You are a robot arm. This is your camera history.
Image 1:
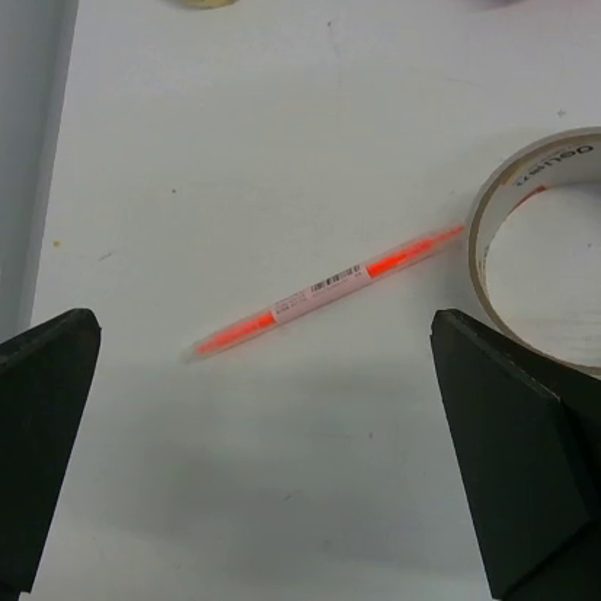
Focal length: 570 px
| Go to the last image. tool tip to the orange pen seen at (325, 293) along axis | 6.9 centimeters |
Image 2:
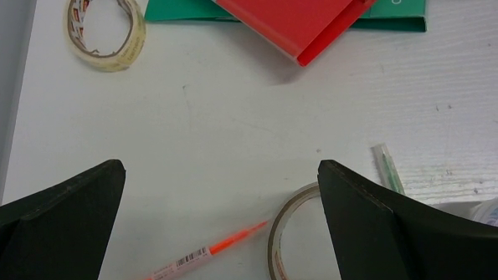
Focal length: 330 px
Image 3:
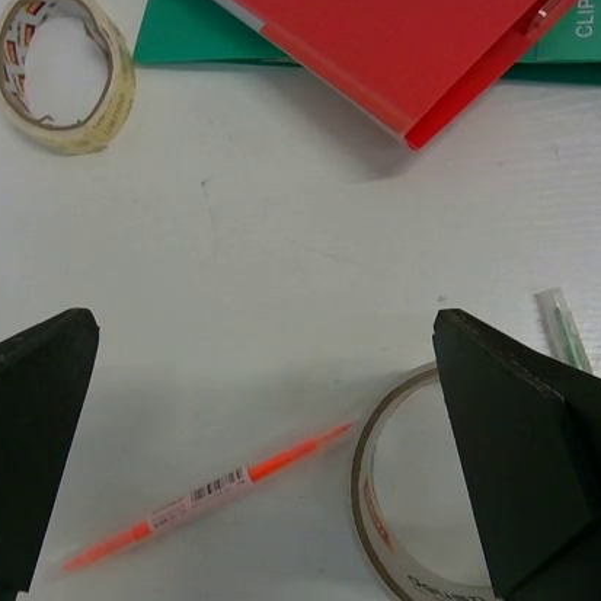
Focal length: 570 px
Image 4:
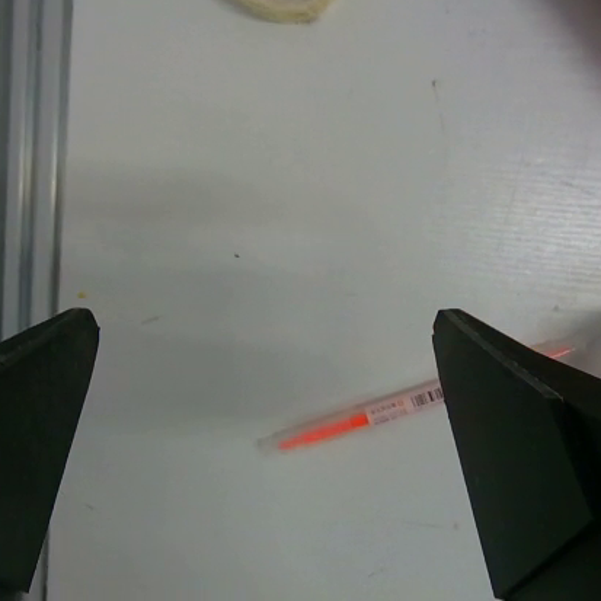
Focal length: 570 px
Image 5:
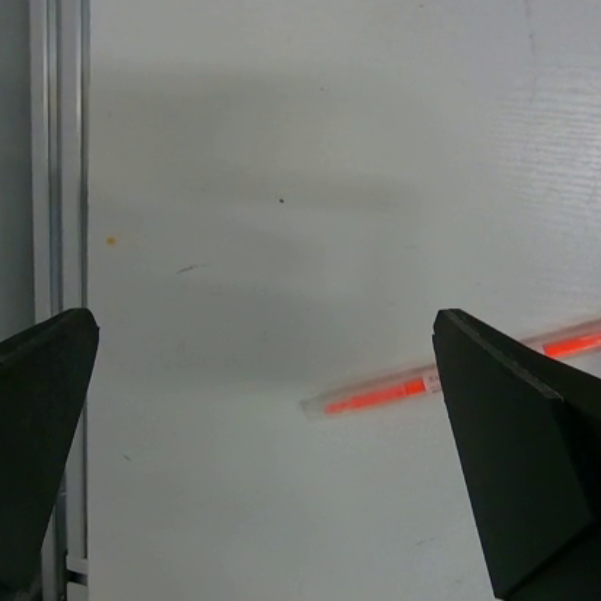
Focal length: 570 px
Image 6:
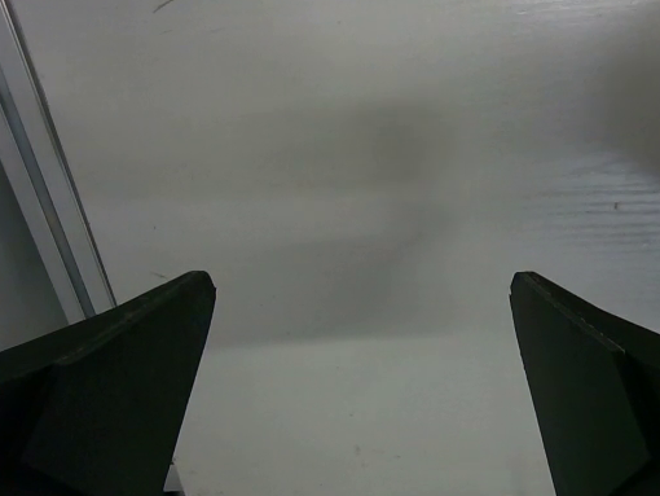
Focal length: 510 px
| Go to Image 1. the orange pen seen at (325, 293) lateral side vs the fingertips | right |
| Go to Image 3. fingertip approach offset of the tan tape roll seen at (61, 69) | 20.0 centimeters |
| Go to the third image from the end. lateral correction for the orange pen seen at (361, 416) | right |
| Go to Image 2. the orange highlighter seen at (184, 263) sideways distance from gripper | 2.9 centimeters to the left |
